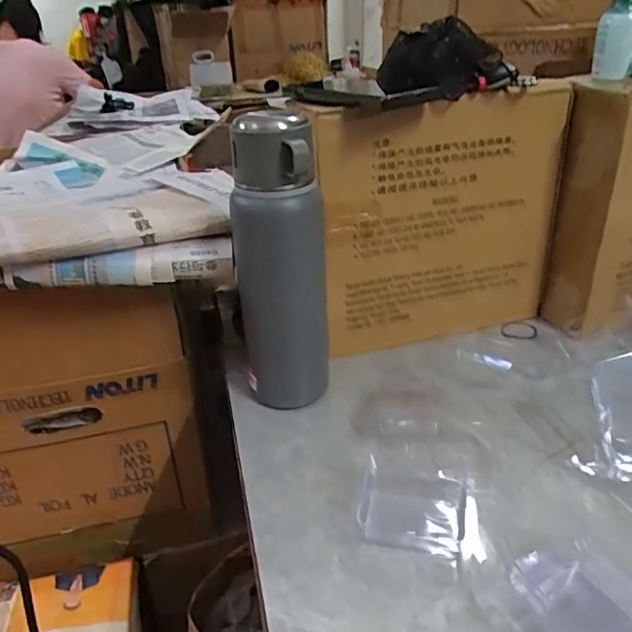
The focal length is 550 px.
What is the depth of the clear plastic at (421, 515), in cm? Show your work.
Endpoints: (356, 515), (483, 542)
True size ≈ 9.9 cm
Size in the image = √((483 − 356)² + (542 − 515)²) = 130 px
Depth = focal length × true size / size in the image = 550 × 9.9 / 130 = 41.9 cm
